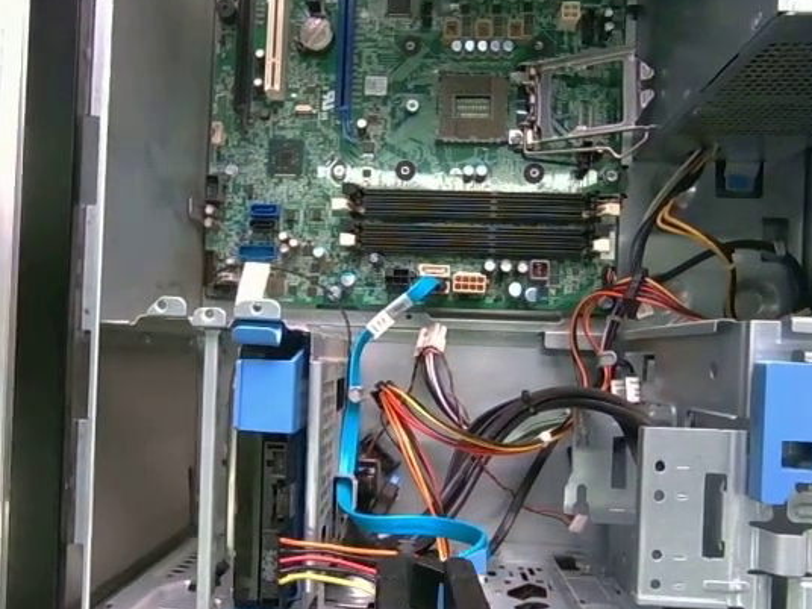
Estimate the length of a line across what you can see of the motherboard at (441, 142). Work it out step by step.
Actual size ≈ 24.0 cm
Opposite edges: (212, 136), (626, 148)
Apparent size = sqrt((626 - 212)^2 + (148 - 136)^2) = 414 px
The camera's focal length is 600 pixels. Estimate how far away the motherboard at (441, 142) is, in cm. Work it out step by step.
Distance = focal length * actual size / apparent size = 600 * 24.0 / 414 = 34.8 cm
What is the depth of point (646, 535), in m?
0.200
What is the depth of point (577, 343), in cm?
34.1
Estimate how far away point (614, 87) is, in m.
0.341
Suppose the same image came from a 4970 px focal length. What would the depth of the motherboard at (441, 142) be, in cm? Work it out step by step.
Distance = focal length * actual size / apparent size = 4970 * 24.0 / 414 = 288.1 cm
